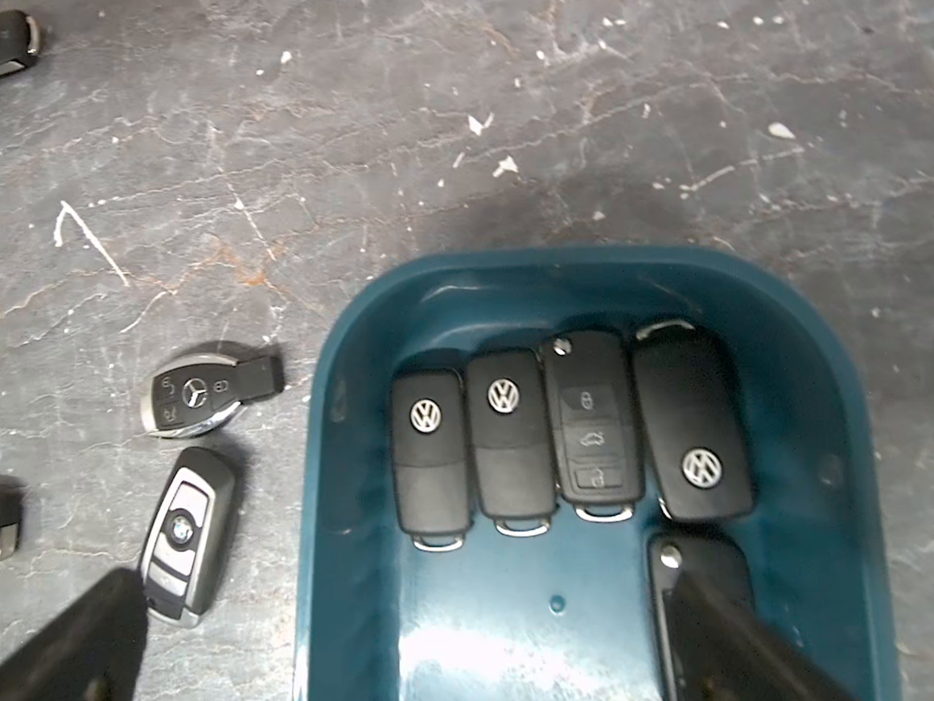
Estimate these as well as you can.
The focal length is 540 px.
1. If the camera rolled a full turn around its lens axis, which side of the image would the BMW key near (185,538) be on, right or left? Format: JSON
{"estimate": "left"}
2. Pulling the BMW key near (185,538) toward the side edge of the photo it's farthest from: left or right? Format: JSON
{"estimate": "right"}
